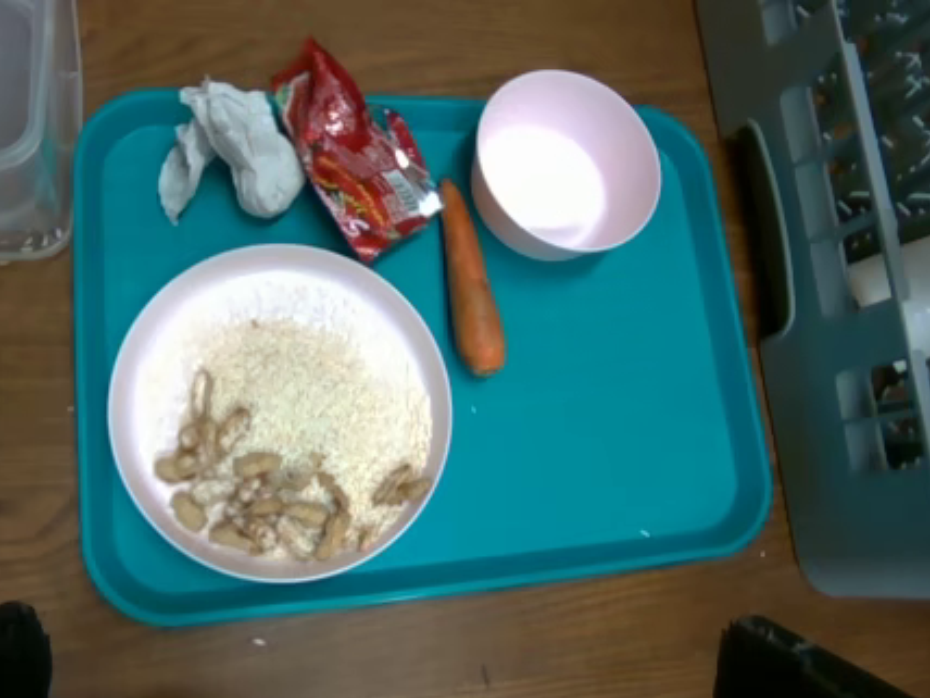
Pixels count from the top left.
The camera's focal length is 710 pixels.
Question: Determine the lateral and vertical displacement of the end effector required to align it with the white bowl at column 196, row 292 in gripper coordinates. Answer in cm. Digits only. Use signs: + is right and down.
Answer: [-10.4, 5.0]

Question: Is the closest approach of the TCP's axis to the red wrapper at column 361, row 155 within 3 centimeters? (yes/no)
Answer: yes

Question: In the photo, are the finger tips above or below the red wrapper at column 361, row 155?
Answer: below

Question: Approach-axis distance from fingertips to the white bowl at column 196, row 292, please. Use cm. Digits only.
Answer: 30.4

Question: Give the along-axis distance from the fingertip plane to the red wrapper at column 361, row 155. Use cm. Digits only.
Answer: 37.9

